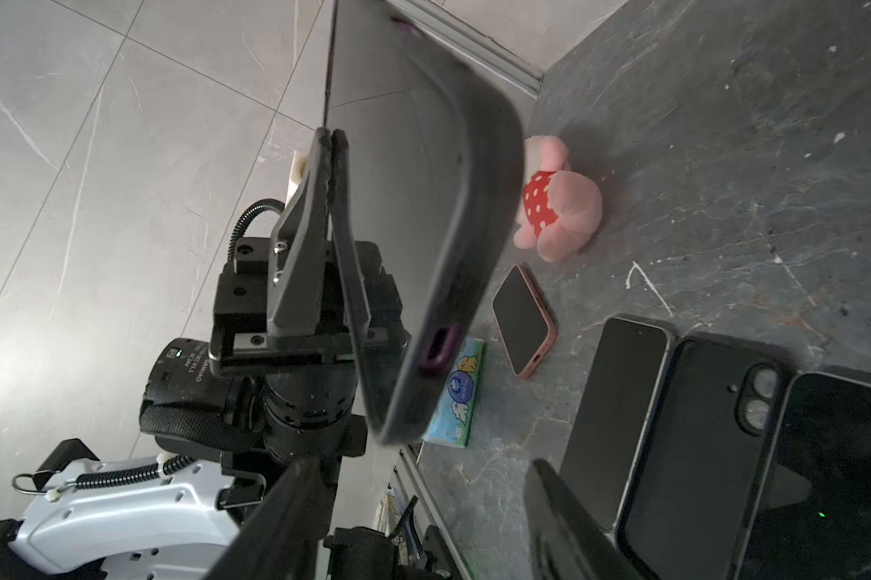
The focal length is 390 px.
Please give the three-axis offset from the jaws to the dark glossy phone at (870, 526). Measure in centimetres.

Right by 19.7cm, down by 9.1cm, forward by 4.4cm.

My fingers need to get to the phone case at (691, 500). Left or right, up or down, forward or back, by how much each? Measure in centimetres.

Right by 16.4cm, down by 14.8cm, forward by 9.1cm.

